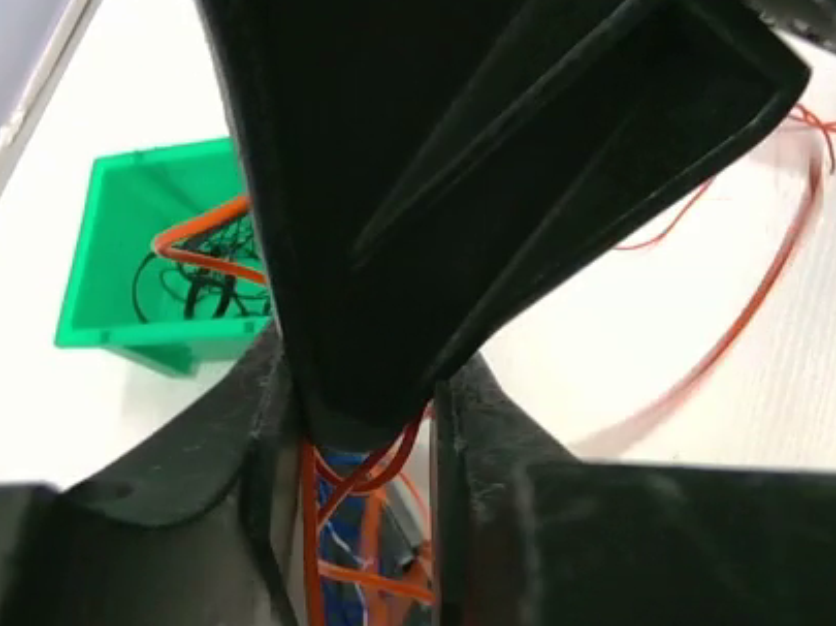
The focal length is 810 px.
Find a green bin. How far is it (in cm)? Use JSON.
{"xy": [143, 193], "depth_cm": 50.1}
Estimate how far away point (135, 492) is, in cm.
7.0
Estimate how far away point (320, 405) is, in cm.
10.8
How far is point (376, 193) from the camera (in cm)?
9.8
